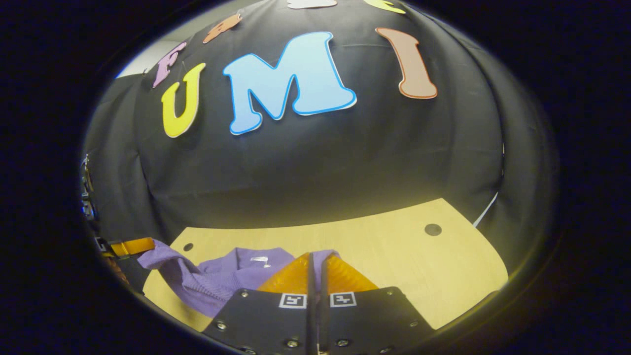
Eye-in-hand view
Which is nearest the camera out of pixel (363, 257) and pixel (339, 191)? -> pixel (363, 257)
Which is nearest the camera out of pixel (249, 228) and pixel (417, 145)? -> pixel (417, 145)
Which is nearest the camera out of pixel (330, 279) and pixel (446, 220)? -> pixel (330, 279)
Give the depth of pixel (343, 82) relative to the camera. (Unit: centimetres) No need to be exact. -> 30
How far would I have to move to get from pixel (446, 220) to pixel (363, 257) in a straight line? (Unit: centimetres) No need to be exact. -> 29
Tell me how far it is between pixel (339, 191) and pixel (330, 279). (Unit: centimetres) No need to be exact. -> 35
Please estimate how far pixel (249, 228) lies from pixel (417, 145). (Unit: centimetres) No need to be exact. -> 64
